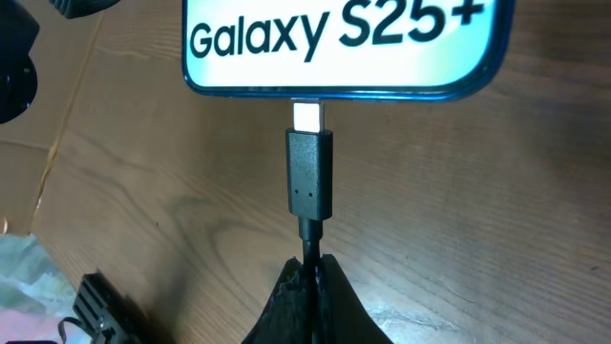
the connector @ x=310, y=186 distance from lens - 3 inches
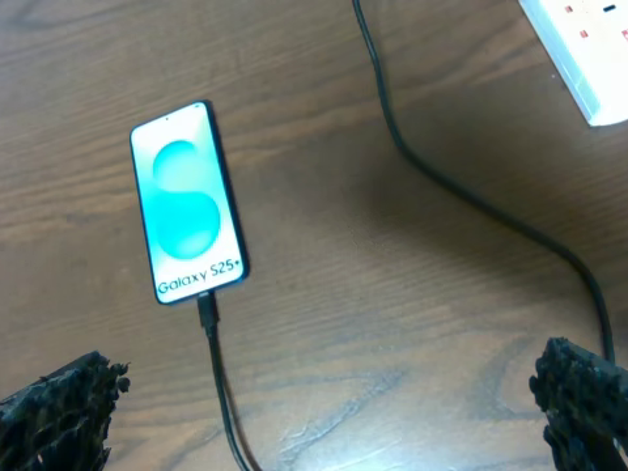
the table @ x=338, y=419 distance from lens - 11 inches
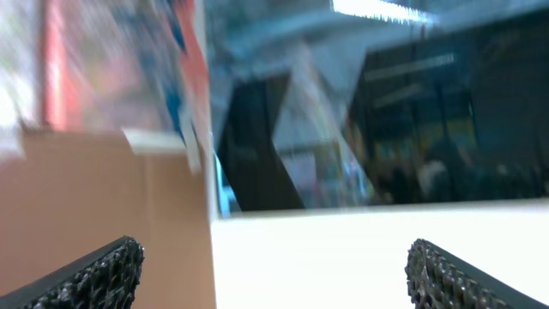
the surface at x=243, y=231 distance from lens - 32 inches
